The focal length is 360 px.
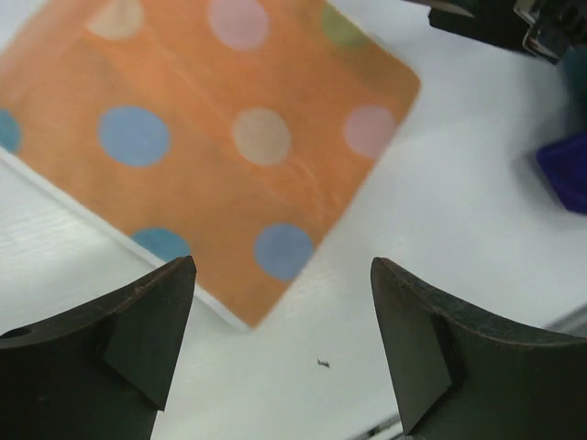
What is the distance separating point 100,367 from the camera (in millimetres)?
78

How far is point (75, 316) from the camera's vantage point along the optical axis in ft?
0.282

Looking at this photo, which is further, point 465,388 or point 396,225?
point 396,225

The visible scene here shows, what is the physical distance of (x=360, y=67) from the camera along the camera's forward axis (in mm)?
307

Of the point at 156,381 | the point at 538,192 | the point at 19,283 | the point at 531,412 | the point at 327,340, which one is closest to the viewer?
the point at 531,412

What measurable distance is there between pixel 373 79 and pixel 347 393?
273 millimetres

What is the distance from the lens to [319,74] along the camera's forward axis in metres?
0.295

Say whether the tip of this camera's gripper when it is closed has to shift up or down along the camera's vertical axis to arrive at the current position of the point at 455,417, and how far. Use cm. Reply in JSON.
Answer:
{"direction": "down", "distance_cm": 2.4}

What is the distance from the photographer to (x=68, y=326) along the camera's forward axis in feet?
0.257

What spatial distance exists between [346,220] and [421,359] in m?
0.218

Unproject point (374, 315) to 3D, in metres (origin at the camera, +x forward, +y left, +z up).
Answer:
(0.313, -0.069, -0.079)

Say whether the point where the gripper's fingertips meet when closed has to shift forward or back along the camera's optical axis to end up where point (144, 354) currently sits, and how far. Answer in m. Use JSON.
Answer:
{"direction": "back", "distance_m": 0.050}

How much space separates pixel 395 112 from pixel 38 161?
0.914 feet

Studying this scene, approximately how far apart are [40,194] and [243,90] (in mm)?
160

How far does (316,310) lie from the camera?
29.7cm

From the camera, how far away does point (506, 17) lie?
21.7cm

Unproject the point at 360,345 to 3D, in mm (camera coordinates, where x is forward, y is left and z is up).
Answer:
(309, -56, -104)

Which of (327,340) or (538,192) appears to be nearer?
(327,340)

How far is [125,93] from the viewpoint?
25.3cm

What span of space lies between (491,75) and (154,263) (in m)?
0.356

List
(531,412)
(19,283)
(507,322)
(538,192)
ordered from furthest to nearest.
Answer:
(538,192)
(19,283)
(507,322)
(531,412)

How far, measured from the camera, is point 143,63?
0.256m

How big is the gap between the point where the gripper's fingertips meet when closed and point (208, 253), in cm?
13.4

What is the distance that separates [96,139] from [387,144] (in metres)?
0.230

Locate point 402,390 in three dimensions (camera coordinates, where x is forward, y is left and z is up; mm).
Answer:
(107, -32, -50)

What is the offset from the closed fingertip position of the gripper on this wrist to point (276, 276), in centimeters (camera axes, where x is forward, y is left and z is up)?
(13.6, 1.0, -2.4)

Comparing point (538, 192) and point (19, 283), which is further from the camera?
point (538, 192)
